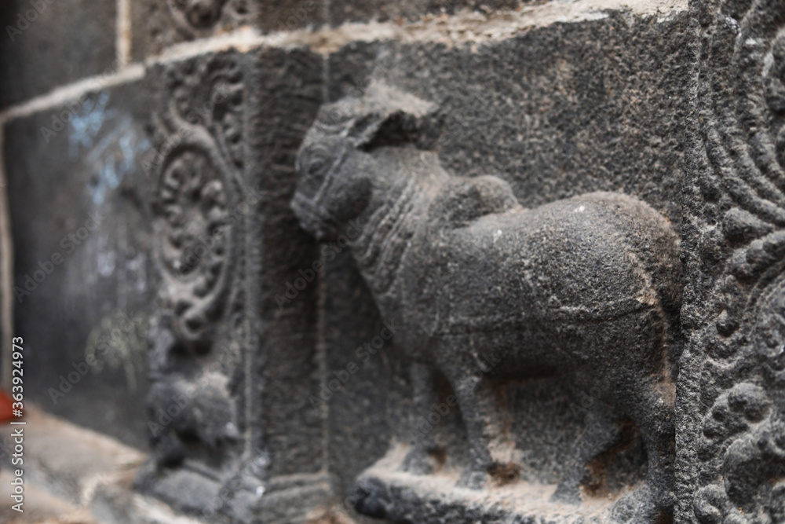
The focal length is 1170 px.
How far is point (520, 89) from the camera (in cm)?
87.7
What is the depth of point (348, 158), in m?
0.91
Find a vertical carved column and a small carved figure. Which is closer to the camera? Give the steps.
Vertical carved column: at (198, 280), depth ≈ 104.5 cm
Small carved figure: at (502, 283), depth ≈ 82.5 cm
Compare the depths: 82.5 < 104.5
Answer: small carved figure
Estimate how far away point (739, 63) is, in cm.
69.5
